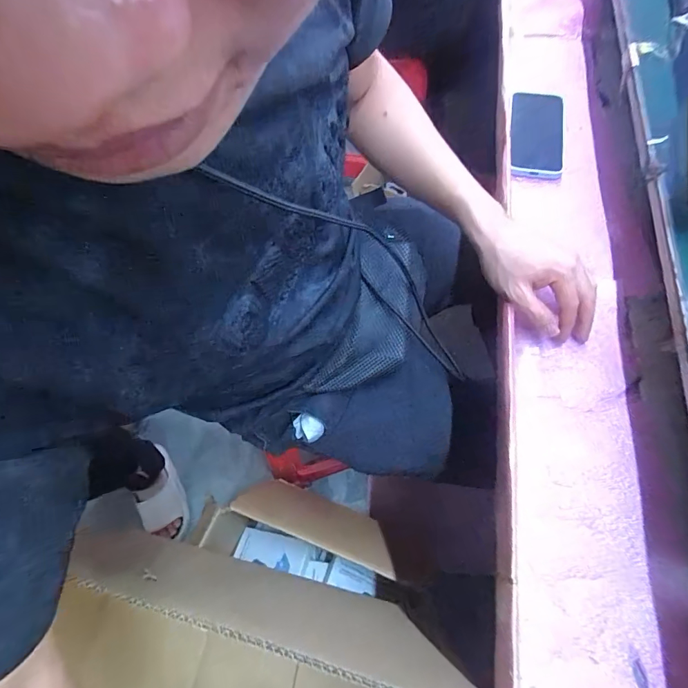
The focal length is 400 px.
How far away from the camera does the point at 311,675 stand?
1.995 feet

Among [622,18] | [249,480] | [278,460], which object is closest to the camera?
[622,18]

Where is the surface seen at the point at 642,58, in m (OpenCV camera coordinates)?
(0.392, -0.376, 0.532)

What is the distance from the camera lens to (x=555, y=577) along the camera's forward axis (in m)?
0.376

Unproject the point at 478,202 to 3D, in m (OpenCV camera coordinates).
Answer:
(0.148, -0.155, 0.445)

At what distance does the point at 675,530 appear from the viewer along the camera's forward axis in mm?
382

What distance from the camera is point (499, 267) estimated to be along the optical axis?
42.3cm

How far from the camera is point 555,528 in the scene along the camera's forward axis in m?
0.394

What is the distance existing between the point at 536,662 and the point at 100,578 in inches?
14.90

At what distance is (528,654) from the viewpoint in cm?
34.5

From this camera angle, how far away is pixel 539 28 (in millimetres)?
712

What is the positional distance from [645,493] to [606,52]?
0.629 meters

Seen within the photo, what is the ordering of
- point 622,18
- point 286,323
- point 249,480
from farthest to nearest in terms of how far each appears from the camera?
point 249,480 → point 622,18 → point 286,323

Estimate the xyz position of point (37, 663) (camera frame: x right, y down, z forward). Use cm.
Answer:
(-21.5, 22.4, 28.4)

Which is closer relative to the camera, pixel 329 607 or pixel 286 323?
pixel 286 323

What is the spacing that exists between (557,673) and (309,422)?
1.068 feet

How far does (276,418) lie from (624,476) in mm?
383

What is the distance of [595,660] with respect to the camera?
0.350 metres

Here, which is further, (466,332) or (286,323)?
(466,332)

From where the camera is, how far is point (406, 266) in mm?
517

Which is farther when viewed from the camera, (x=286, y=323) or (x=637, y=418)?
(x=637, y=418)

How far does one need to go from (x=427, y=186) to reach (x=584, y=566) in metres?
0.430

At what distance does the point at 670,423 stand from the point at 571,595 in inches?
7.77
